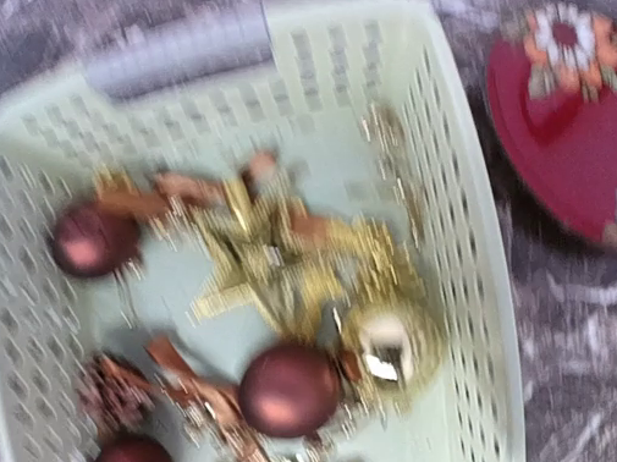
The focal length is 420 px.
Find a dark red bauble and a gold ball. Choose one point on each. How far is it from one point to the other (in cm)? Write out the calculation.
Dark red bauble: at (290, 390), depth ≈ 16.8 cm
Gold ball: at (391, 347), depth ≈ 17.0 cm
Difference across the image ≈ 4.5 cm
Depth difference = 17.0 - 16.8 = 0.2 cm
Distance = √(difference across the image² + depth difference²) = √(4.5² + 0.2²) = 4.5 cm
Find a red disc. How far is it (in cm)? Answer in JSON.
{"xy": [593, 127], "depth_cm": 19.3}
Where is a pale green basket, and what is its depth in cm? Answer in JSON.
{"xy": [31, 273], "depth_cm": 17.8}
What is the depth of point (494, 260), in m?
0.126
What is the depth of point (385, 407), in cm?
20.5
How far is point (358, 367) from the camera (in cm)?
17.5
